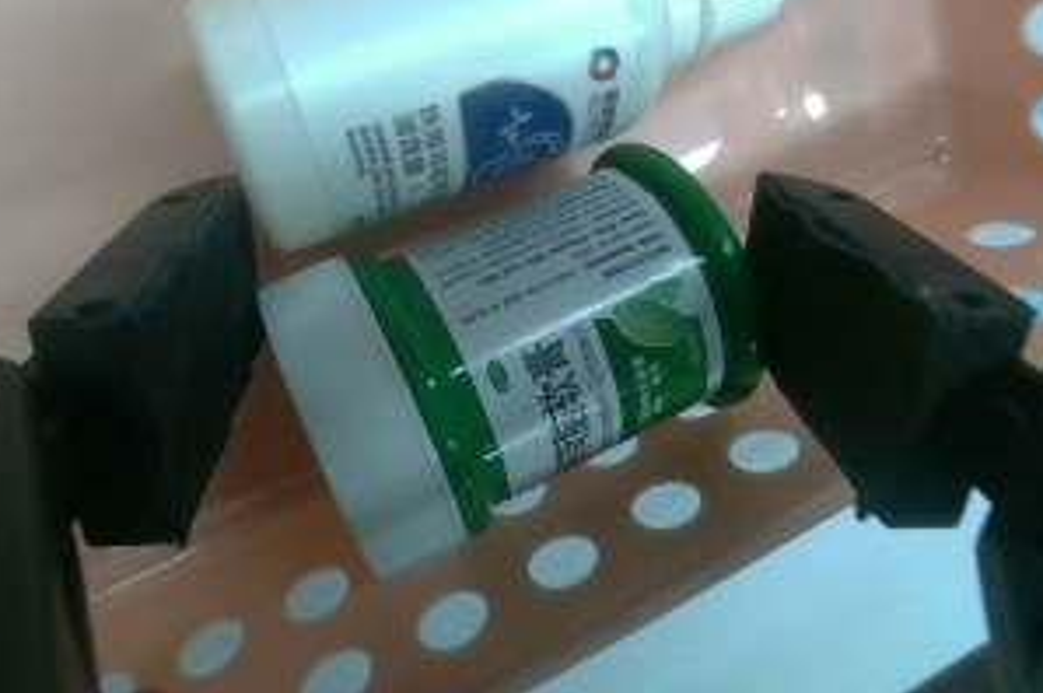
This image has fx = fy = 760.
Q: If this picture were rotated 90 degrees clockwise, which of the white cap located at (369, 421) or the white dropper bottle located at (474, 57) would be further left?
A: The white cap
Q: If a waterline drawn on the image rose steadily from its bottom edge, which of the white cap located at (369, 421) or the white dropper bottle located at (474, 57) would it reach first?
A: The white cap
